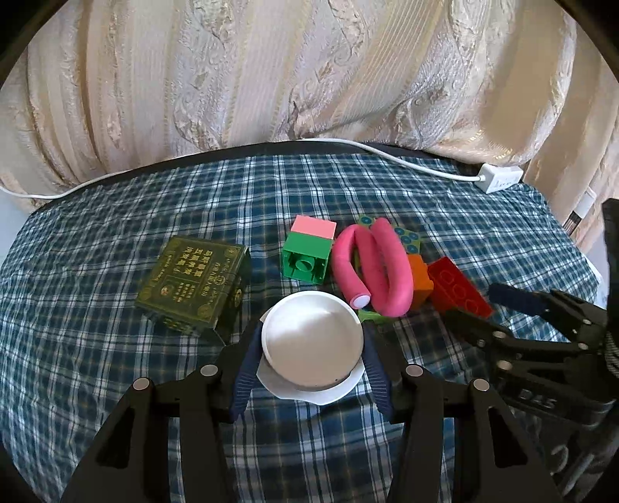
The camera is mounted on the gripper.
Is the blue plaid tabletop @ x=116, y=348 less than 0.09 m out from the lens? no
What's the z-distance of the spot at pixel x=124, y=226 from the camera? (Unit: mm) about 213 mm
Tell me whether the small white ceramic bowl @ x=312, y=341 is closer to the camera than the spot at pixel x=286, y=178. yes
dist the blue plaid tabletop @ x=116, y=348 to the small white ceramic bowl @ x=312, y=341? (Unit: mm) about 154 mm
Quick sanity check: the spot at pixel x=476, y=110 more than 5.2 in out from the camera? yes
